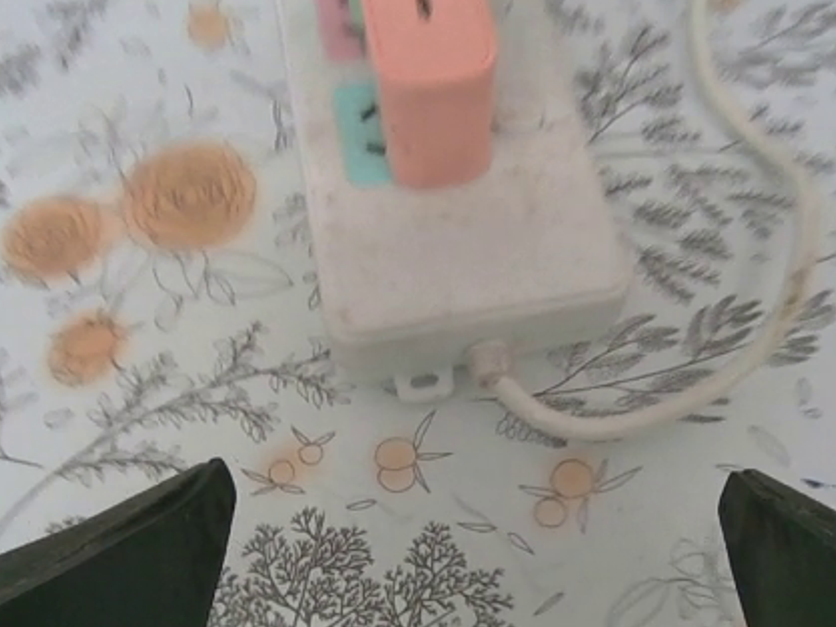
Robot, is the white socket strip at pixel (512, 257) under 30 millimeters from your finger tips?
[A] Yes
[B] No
B

